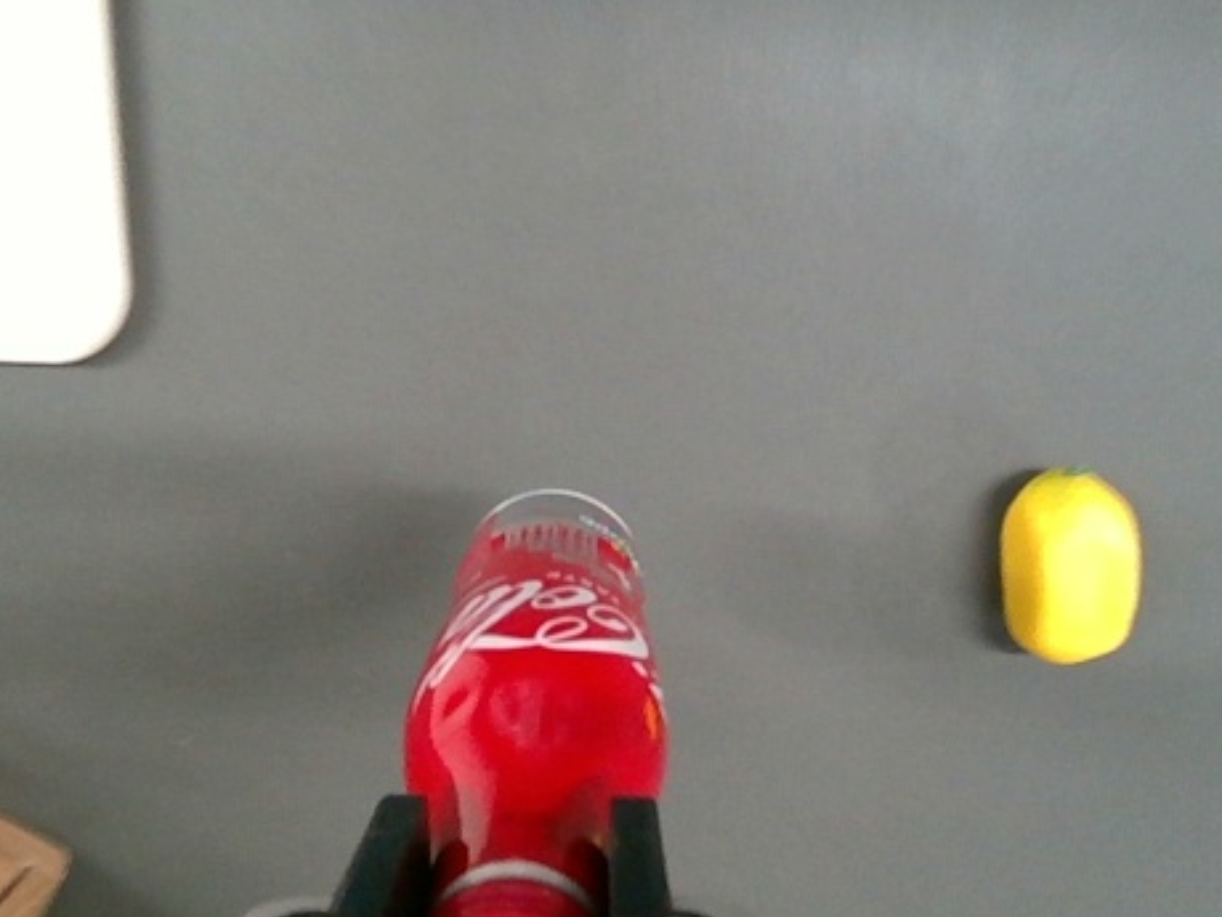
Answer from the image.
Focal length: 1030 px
Moving the bottle toward the small yellow fruit located at [1071, 530]: is that a move to the left or to the right in this view?
Right.
If a person carried the small yellow fruit located at [1071, 530] to the bottle, would they be moving it farther from the camera or closer to the camera?
Closer.
In the image, does the small yellow fruit located at [1071, 530] appear up or down from the bottle?
Up.
